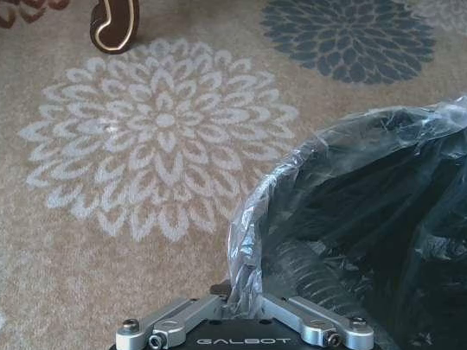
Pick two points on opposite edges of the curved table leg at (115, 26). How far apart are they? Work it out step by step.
Actual span ≈ 8.6 cm
Edges: (90, 26), (137, 26)
Span in the image = 137 − 90 = 47 px
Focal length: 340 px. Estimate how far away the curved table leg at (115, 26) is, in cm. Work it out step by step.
Depth = focal length × actual span / span in the image = 340 × 8.6 / 47 = 62.2 cm
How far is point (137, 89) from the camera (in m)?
0.606
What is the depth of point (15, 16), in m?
0.696
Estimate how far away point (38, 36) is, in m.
0.667
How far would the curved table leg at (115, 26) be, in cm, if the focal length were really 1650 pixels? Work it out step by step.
Depth = focal length × actual span / span in the image = 1650 × 8.6 / 47 = 301.9 cm
